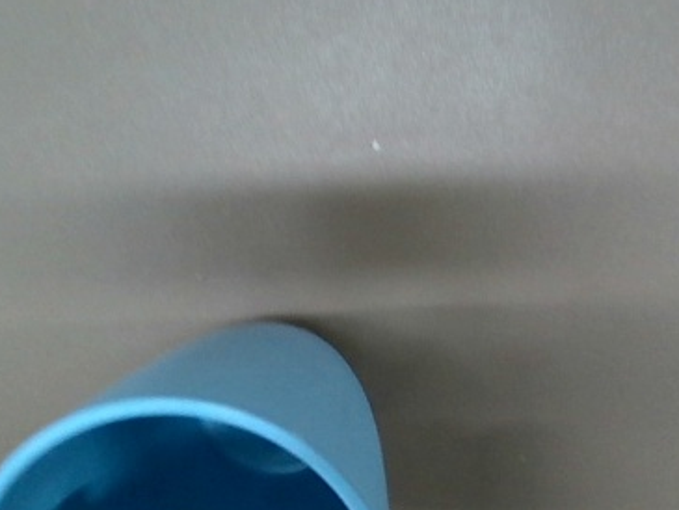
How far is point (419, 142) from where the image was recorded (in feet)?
0.748

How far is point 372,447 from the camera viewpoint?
0.634 ft

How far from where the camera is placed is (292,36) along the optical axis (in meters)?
0.226

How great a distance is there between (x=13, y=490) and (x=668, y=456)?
0.203 meters

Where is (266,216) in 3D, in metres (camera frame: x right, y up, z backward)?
(-0.023, 0.012, -0.236)

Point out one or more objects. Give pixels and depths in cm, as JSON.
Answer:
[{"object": "cup", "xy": [257, 393], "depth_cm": 15.5}]

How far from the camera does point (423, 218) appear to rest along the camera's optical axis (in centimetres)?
23.3

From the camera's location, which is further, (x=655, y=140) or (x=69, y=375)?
(x=69, y=375)

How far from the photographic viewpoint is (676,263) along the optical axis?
228 millimetres

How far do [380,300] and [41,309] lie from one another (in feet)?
0.366

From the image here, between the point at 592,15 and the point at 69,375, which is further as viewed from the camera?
the point at 69,375

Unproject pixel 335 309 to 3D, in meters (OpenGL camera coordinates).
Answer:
(-0.001, -0.018, -0.240)

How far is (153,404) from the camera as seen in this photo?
14.4 centimetres

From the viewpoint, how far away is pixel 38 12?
0.230 metres

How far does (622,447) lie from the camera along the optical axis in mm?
240

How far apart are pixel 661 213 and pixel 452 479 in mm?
115

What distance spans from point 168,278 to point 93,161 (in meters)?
0.044
